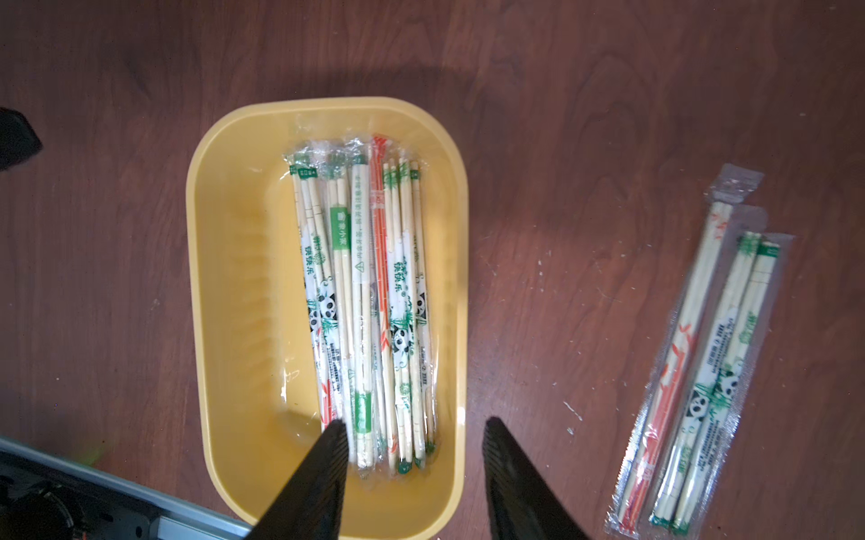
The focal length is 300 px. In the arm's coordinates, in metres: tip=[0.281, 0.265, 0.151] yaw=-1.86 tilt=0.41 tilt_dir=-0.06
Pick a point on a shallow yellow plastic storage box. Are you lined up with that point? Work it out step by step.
Shallow yellow plastic storage box: pixel (253, 353)
Spot straight below the gripper: (439, 330)
Gap right in the image ≈ -0.136 m
Gap up in the image ≈ -0.019 m
Image right, in the arm's axes = (cos(yaw), sin(yaw)) = (cos(-1.86), sin(-1.86)) = (-0.285, -0.958)
Image up, in the arm's axes = (-sin(yaw), cos(yaw)) = (0.958, -0.285)
Move = gap right × image right + gap up × image up = -0.136 × (-0.285, -0.958) + (-0.019) × (0.958, -0.285) = (0.021, 0.136) m
Target = tip + move = (0.281, 0.265) + (0.021, 0.136) = (0.302, 0.401) m
Distance to move = √(0.021² + 0.136²) = 0.138 m
Lined up (within 0.02 m)? 0.138 ≥ 0.02, so no
